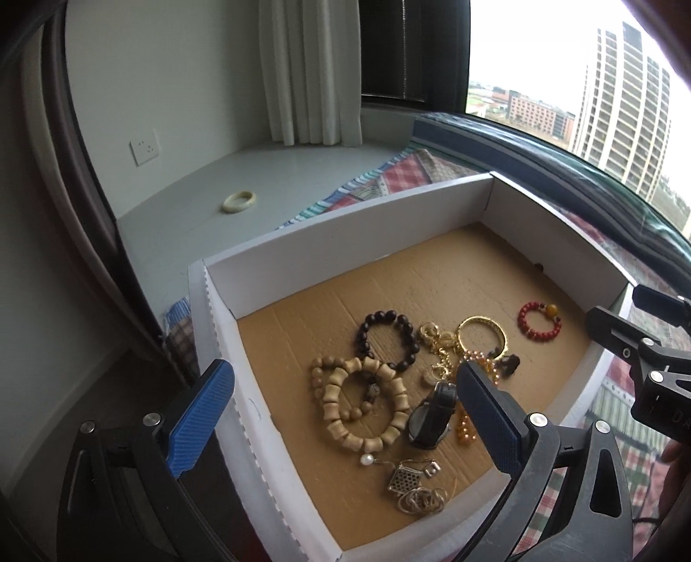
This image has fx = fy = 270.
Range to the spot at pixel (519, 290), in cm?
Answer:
32.1cm from the camera.
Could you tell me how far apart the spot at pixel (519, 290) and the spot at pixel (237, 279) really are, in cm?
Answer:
Somewhere around 36.9cm.
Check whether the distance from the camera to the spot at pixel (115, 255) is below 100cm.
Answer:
yes
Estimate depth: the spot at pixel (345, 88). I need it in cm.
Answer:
61.5cm from the camera.
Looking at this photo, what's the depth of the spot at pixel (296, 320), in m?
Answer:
Close to 0.307m.
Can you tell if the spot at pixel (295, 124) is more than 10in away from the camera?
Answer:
yes
